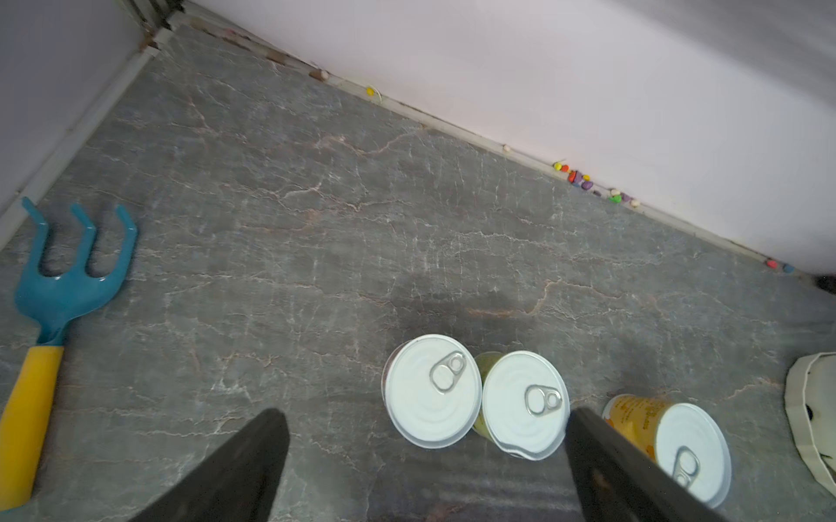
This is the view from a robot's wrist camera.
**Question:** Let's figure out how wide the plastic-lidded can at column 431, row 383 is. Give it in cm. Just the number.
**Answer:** 7.5

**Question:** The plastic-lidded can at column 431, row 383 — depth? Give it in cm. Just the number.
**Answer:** 22.4

